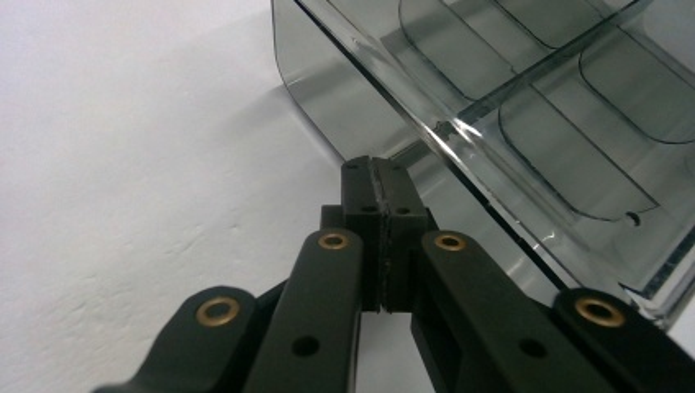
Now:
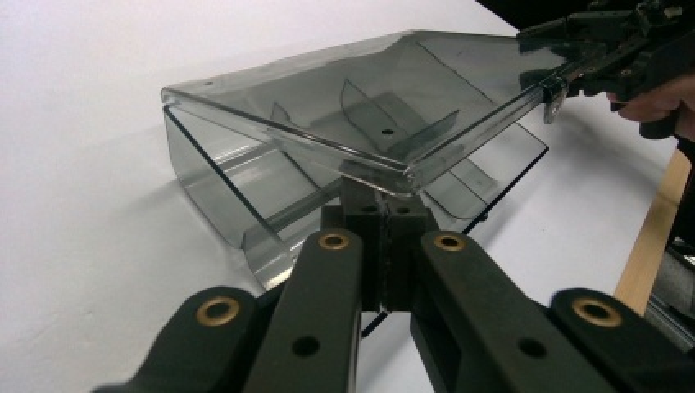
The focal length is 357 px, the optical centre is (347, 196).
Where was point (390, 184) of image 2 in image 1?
moved
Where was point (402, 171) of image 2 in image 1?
moved
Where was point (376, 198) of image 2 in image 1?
on the gripper
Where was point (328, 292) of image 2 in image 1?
on the gripper
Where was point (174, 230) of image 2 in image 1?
[288, 152]
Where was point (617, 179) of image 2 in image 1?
out of view
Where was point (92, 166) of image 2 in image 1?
[184, 69]
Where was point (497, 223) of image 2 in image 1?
out of view
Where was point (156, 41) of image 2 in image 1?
out of view
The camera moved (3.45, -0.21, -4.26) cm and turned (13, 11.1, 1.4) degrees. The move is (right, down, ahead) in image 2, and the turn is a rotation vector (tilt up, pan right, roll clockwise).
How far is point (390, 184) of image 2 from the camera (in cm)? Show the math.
Same point in image 1: it moved, so can't triangulate
Depth by eye ≈ 9.4 cm
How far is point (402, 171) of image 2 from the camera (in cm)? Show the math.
Same point in image 1: it moved, so can't triangulate
Depth by eye ≈ 9.2 cm
